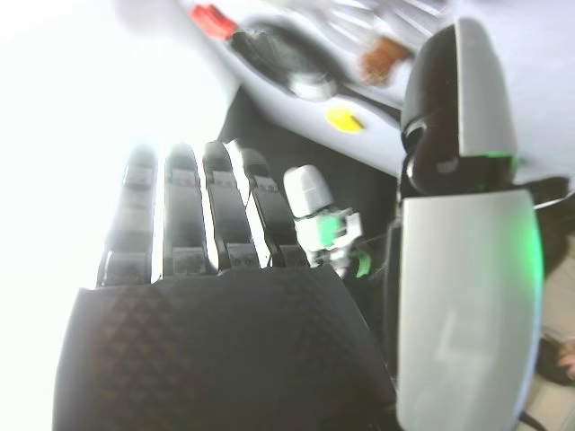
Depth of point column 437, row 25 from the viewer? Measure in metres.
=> 0.222
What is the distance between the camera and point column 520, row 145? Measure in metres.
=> 0.335
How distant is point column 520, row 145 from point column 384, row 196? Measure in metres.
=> 0.472
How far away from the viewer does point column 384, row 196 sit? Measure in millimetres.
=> 807
